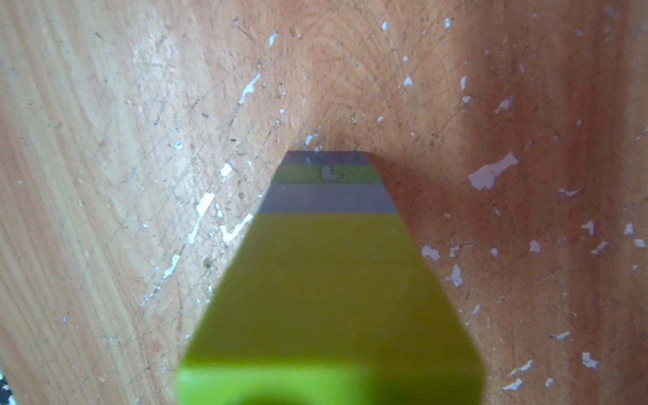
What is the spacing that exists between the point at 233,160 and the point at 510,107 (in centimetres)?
10.5

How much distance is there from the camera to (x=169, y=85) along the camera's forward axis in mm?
112

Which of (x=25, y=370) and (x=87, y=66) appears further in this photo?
(x=25, y=370)

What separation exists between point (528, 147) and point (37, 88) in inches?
7.22

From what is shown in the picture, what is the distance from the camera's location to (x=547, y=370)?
0.156 metres

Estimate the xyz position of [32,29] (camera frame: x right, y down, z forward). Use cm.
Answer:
(-10.2, -5.6, 10.6)

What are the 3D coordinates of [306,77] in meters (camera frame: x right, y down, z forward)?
(-0.006, -0.042, 0.111)

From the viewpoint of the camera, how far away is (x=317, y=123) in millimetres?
117

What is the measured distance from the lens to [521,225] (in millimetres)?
131

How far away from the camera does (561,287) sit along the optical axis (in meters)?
0.141

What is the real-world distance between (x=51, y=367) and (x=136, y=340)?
0.144ft

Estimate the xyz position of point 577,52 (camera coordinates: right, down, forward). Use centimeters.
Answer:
(9.0, -5.0, 10.7)

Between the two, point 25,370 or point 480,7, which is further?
point 25,370

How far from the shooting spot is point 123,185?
0.412ft

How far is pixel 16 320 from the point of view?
0.148 metres

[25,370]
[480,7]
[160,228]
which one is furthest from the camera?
[25,370]

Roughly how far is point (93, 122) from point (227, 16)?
0.063m

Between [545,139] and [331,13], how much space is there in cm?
9.1

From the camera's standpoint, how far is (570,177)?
12.3cm

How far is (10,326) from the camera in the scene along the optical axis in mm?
150

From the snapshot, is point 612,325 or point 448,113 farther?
point 612,325

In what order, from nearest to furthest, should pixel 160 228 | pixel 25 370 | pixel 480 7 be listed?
1. pixel 480 7
2. pixel 160 228
3. pixel 25 370

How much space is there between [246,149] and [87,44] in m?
0.064
